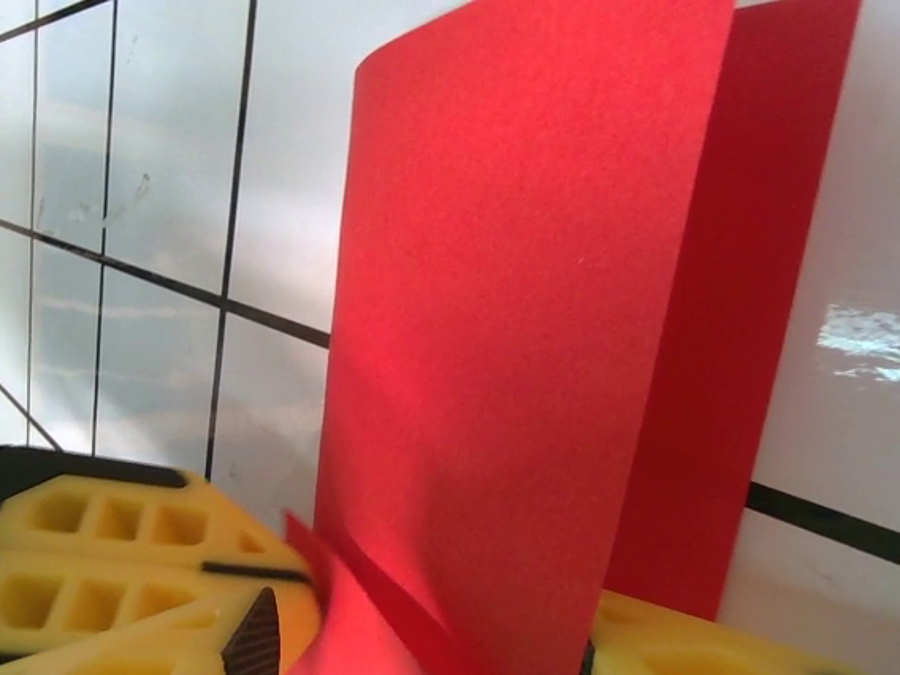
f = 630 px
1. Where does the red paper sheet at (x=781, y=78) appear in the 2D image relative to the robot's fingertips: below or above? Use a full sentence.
The red paper sheet at (x=781, y=78) appears above the robot's fingertips in the 2D image.
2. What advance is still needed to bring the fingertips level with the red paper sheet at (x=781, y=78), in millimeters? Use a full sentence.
Looking down the gripper's axis, the fingertips are behind the red paper sheet at (x=781, y=78) by 24 millimeters.
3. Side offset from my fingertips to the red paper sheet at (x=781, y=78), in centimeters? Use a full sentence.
Lining my fingers up with the red paper sheet at (x=781, y=78) takes a sideways move of 5.0 centimeters to the right.
